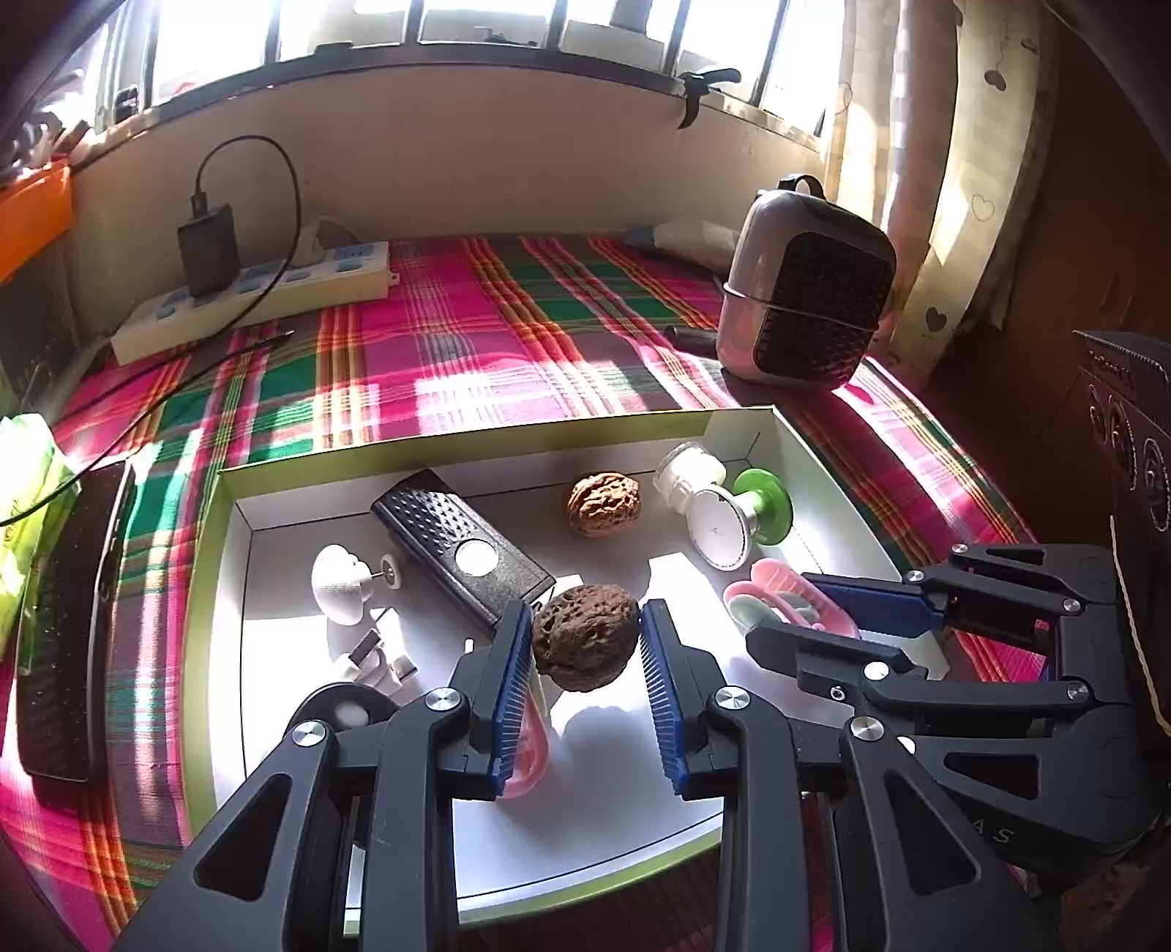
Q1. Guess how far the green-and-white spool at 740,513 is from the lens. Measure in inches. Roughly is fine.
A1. Approx. 6 in

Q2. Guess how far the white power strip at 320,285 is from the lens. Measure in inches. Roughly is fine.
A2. Approx. 10 in

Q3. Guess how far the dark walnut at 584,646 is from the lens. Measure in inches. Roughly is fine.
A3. Approx. 4 in

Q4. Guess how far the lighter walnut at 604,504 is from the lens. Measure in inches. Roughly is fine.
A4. Approx. 6 in

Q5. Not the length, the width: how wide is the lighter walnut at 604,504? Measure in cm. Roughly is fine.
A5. Approx. 3 cm

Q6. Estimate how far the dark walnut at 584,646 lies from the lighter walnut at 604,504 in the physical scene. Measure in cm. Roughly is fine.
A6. Approx. 7 cm

